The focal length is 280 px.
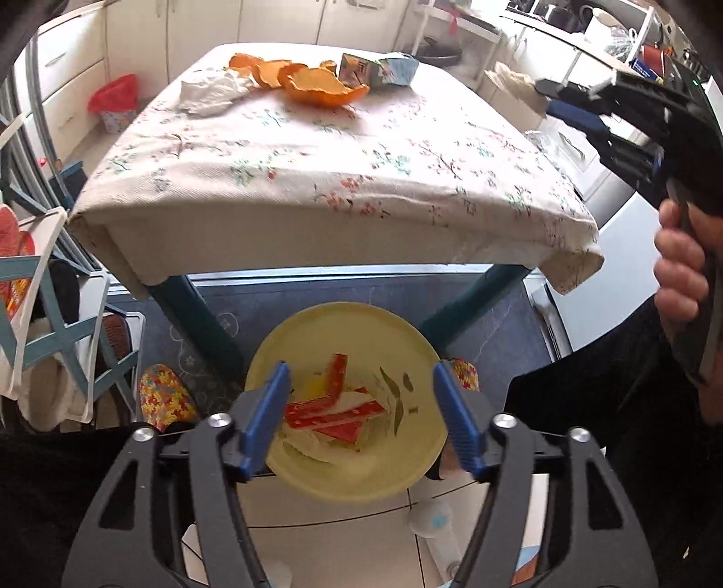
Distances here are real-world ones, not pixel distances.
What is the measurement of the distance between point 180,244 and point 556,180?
1.260ft

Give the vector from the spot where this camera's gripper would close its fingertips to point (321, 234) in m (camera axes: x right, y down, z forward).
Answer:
(-0.023, -0.071, 0.034)

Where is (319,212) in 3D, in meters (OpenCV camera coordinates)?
(-0.022, -0.046, 0.151)

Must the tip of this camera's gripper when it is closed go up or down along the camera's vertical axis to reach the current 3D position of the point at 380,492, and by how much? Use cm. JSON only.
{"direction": "down", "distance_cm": 15.8}

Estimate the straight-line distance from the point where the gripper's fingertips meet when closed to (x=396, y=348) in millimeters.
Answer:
223

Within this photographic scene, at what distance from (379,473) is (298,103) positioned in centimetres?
42.7

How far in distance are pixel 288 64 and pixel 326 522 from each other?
0.68m

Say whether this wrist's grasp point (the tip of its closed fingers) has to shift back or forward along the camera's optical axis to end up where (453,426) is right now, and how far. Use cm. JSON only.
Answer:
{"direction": "back", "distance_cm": 4.5}

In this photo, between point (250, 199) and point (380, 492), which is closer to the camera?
point (250, 199)

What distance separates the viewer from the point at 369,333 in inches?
13.35

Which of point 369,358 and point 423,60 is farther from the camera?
point 423,60

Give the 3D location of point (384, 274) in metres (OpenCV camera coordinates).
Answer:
(0.060, -0.048, 0.671)

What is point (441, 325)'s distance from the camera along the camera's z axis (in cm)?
51.9

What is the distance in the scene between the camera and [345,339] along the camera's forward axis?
351mm

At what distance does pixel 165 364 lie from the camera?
444mm

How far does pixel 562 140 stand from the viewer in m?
0.63

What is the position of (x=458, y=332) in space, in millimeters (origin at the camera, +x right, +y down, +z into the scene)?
(189, 72, 507)

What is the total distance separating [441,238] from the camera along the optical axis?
0.19 meters

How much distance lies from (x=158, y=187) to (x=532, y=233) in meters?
0.28

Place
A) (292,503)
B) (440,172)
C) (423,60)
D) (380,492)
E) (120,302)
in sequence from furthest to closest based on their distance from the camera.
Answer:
(423,60), (120,302), (292,503), (380,492), (440,172)

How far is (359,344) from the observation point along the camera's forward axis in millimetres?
362

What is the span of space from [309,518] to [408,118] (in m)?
0.61

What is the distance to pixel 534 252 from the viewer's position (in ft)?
0.89

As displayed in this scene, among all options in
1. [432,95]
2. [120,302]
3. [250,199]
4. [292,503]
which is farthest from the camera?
[120,302]

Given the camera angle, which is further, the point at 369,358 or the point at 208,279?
the point at 208,279

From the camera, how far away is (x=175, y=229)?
0.14 meters

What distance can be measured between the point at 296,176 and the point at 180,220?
74mm
